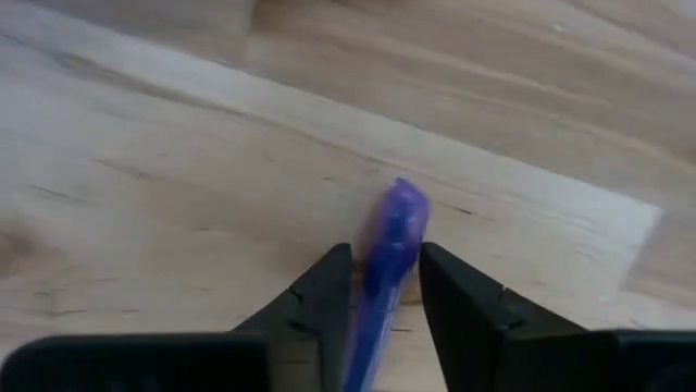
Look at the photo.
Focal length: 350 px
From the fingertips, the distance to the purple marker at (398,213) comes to 16 millimeters.
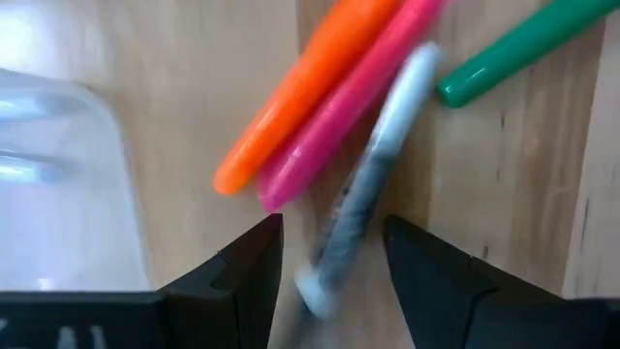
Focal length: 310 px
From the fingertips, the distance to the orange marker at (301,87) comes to 50 millimeters.
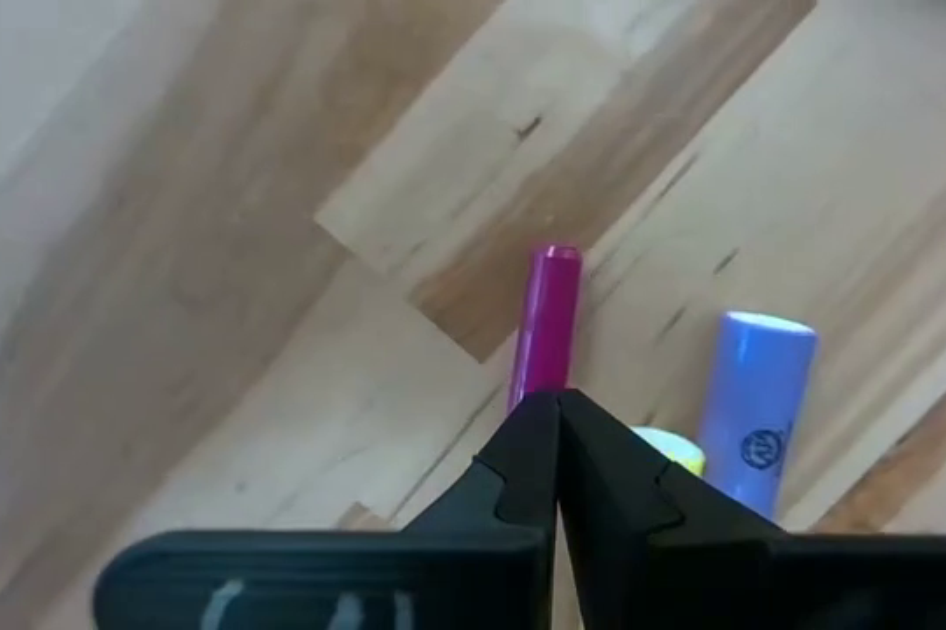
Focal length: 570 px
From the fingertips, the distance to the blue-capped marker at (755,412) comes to 39 millimeters.
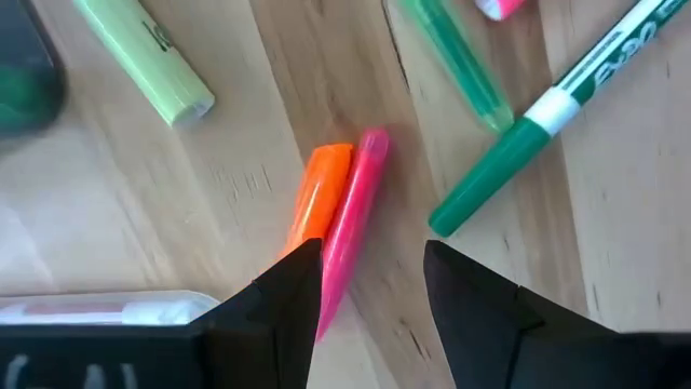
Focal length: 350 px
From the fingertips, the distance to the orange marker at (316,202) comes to 29 millimeters.
